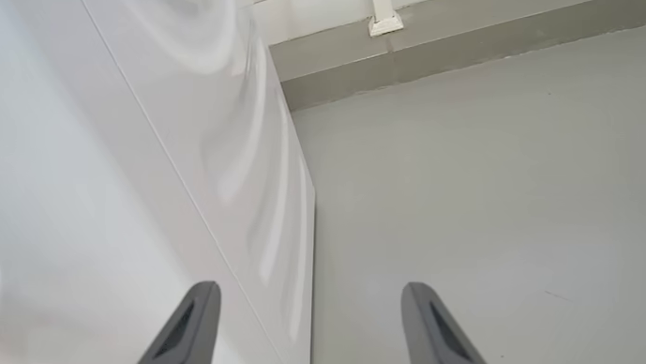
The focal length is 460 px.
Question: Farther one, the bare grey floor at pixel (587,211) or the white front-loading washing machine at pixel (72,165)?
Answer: the bare grey floor

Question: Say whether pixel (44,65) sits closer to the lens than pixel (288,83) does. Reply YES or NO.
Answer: YES

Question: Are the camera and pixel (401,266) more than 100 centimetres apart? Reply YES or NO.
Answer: NO

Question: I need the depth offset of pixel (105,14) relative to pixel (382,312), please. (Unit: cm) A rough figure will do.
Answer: about -31 centimetres

